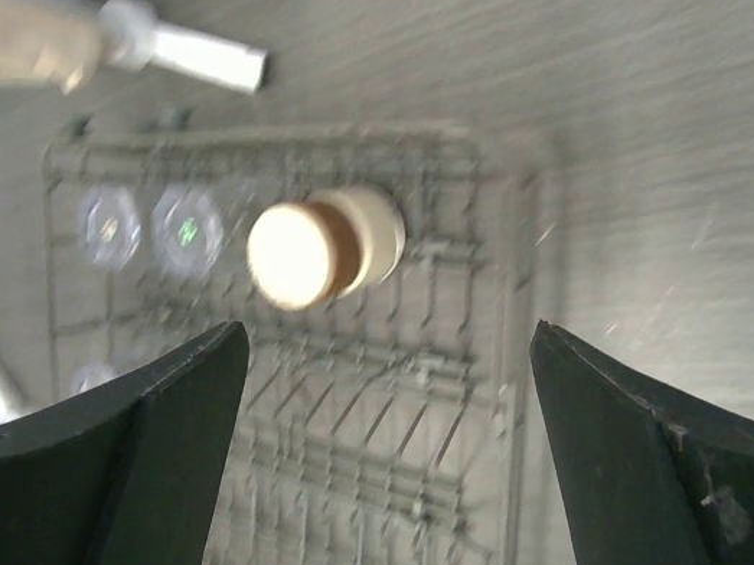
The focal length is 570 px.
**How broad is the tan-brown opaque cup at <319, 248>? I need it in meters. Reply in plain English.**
The span of the tan-brown opaque cup at <319, 248> from edge to edge is 0.066 m.

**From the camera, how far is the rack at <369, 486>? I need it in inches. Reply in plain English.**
The camera is separated from the rack at <369, 486> by 18.1 in.

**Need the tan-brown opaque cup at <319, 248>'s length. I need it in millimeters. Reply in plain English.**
The estimate for the length of the tan-brown opaque cup at <319, 248> is 113 mm.

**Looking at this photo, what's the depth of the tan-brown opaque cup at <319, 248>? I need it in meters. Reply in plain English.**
Looking through the camera, the tan-brown opaque cup at <319, 248> is about 0.346 m away.

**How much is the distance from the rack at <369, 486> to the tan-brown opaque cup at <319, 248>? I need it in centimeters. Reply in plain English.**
A straight line from the rack at <369, 486> to the tan-brown opaque cup at <319, 248> would be 22.3 cm long.

